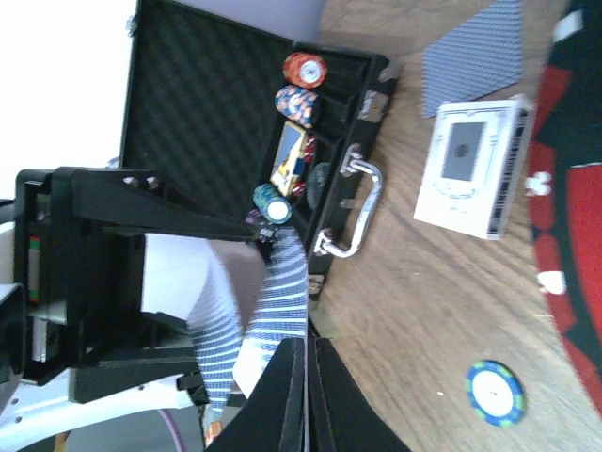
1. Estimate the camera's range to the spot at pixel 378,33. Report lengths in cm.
38.8 cm, roughly.
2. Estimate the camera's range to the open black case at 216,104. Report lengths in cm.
53.3 cm, roughly.
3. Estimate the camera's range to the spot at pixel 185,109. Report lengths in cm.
53.0 cm, roughly.
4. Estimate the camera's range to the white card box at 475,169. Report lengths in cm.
24.6 cm, roughly.
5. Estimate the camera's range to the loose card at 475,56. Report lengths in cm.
27.5 cm, roughly.
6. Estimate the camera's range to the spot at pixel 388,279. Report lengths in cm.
34.5 cm, roughly.
